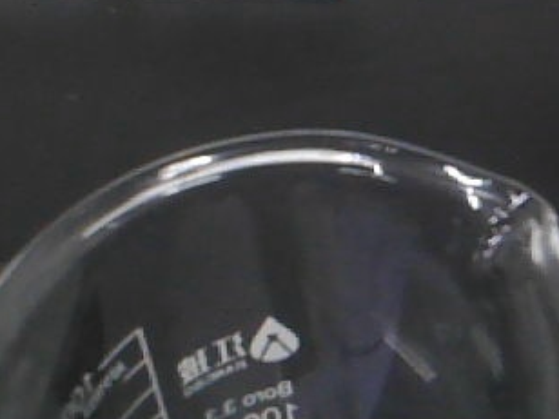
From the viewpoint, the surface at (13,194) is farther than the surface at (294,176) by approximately 0.32m.
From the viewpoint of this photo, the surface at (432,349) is 0.12m away.
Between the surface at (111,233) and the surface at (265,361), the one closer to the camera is the surface at (111,233).
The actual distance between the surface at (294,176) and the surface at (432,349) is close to 0.03m.
